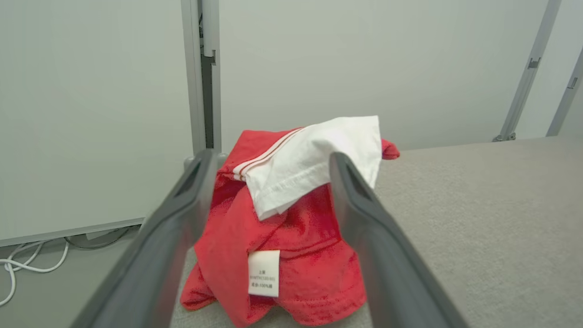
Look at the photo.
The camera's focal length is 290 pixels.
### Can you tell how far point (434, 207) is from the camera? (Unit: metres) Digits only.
0.375

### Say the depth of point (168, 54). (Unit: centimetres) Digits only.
59.0

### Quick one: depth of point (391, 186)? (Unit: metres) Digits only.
0.413

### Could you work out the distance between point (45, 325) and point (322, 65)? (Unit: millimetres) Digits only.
847

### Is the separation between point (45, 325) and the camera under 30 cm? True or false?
False

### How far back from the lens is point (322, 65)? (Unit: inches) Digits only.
29.0

